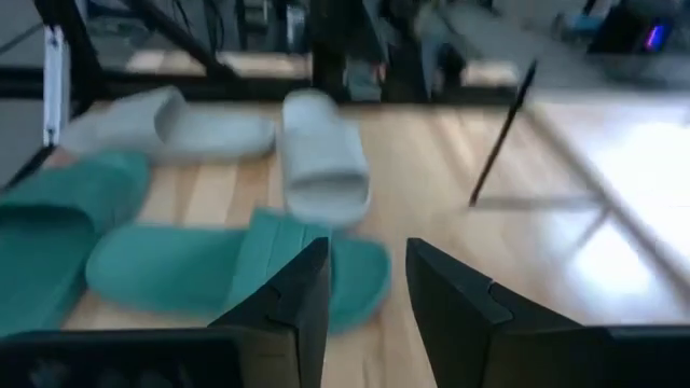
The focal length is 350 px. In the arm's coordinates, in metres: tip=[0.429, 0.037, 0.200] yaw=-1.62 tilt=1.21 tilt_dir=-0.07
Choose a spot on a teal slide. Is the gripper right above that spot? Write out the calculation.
Teal slide: pixel (72, 201)
Spot straight below the gripper: below the image
Gap right in the image ≈ -0.238 m
Gap up in the image ≈ 0.150 m
Image right, in the arm's axes = (cos(yaw), sin(yaw)) = (cos(-1.62), sin(-1.62)) = (-0.049, -0.999)
Image up, in the arm's axes = (-sin(yaw), cos(yaw)) = (0.999, -0.049)
Move = gap right · image right + gap up · image up = -0.238 · (-0.049, -0.999) + 0.150 · (0.999, -0.049) = (0.162, 0.230) m
Target = tip + move = (0.429, 0.037) + (0.162, 0.230) = (0.591, 0.267) m
Length of the move = √(0.162² + 0.230²) = 0.281 m
Lined up (within 0.02 m)? 0.281 ≥ 0.02, so no
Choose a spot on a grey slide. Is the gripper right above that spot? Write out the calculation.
Grey slide: pixel (149, 123)
Spot straight below the gripper: below the image
Gap right in the image ≈ -0.229 m
Gap up in the image ≈ 0.287 m
Image right, in the arm's axes = (cos(yaw), sin(yaw)) = (cos(-1.62), sin(-1.62)) = (-0.049, -0.999)
Image up, in the arm's axes = (-sin(yaw), cos(yaw)) = (0.999, -0.049)
Move = gap right · image right + gap up · image up = -0.229 · (-0.049, -0.999) + 0.287 · (0.999, -0.049) = (0.298, 0.215) m
Target = tip + move = (0.429, 0.037) + (0.298, 0.215) = (0.727, 0.252) m
Length of the move = √(0.298² + 0.215²) = 0.367 m
Lined up (within 0.02 m)? 0.367 ≥ 0.02, so no
